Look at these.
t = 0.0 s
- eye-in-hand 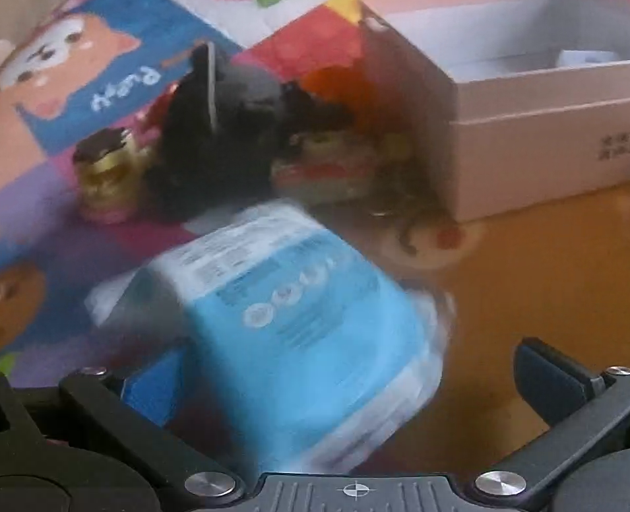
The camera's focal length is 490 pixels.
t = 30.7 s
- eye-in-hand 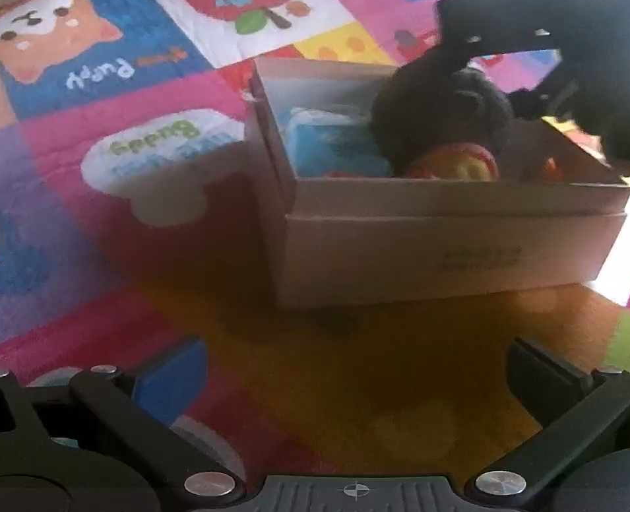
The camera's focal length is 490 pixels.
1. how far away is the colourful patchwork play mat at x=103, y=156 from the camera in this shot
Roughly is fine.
33 cm
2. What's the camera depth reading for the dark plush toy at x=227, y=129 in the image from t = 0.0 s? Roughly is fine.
23 cm
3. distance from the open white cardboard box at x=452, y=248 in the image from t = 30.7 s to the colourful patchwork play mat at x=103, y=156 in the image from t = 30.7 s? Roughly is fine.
25 cm
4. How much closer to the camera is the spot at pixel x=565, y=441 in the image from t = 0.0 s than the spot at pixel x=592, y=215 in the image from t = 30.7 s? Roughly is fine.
17 cm
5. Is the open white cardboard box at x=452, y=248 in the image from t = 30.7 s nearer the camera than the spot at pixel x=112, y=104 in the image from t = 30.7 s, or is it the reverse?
the open white cardboard box at x=452, y=248 in the image from t = 30.7 s
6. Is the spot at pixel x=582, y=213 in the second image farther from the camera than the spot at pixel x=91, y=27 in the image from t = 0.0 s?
no
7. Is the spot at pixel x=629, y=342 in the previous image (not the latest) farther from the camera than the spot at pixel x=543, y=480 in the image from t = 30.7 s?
yes
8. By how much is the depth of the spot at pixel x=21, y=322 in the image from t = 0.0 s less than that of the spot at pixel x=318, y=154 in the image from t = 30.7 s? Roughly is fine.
5 cm
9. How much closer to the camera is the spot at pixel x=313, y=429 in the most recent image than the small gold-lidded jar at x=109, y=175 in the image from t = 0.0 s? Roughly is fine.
9 cm
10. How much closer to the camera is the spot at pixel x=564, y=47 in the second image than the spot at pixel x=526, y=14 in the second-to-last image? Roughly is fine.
11 cm
